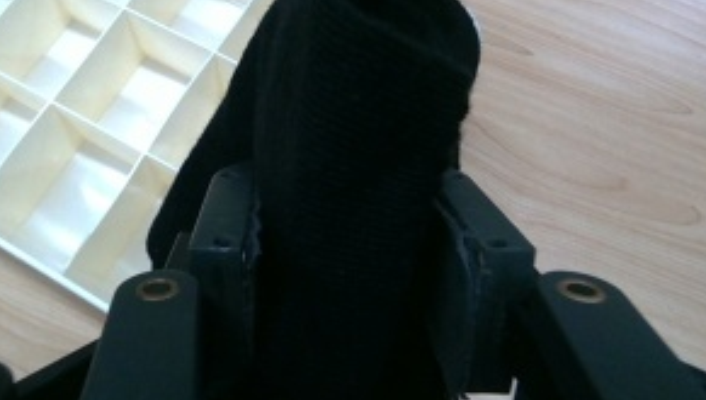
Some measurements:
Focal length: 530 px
Operator: How far does the camera sit from the point at 539,216?
[A] 20 centimetres [B] 30 centimetres
Robot: [B]
Operator: Measure how far the point at 527,27 and the folded black cloth at 360,158 are from each other.
[A] 65 centimetres [B] 31 centimetres [C] 296 centimetres [D] 139 centimetres
Robot: [B]
Operator: Quick check: how far is the point at 331,236 from the point at 510,132?
[A] 105 centimetres [B] 26 centimetres [C] 53 centimetres
Robot: [B]
Operator: Checking: how far is the folded black cloth at 360,158 from my camera right now?
[A] 1 centimetre [B] 4 centimetres [C] 7 centimetres [D] 2 centimetres
Robot: [C]
